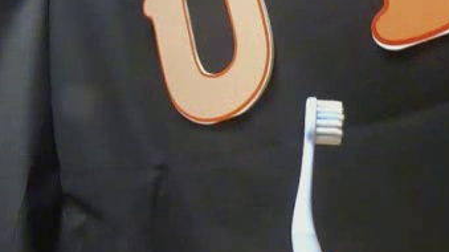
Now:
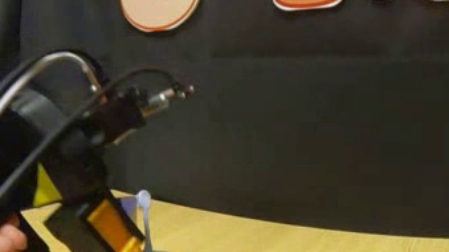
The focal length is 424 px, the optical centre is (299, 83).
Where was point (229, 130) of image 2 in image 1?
[357, 228]
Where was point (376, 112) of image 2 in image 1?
out of view
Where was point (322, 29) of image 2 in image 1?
out of view
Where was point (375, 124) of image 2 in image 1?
out of view
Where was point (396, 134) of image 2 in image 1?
out of view
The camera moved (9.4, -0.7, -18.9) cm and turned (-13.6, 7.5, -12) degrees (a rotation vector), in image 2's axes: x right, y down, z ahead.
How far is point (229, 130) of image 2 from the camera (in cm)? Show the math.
In image 1: (357, 228)
Lens distortion: too large to triangulate
Depth ≈ 72.3 cm
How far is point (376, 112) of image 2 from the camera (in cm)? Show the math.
In image 1: out of view, so can't triangulate
Depth ≈ 59.9 cm
